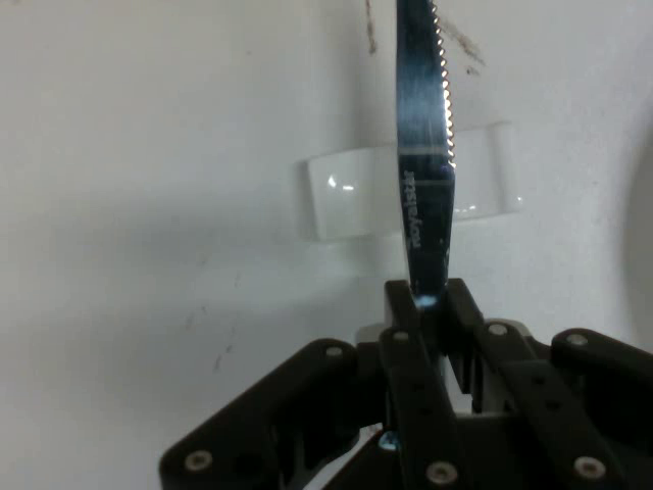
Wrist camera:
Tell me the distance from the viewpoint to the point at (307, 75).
23.9 centimetres.
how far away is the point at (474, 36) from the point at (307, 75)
6.4 centimetres.
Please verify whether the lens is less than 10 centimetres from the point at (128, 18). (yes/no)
No.
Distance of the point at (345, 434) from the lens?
14.3 centimetres.
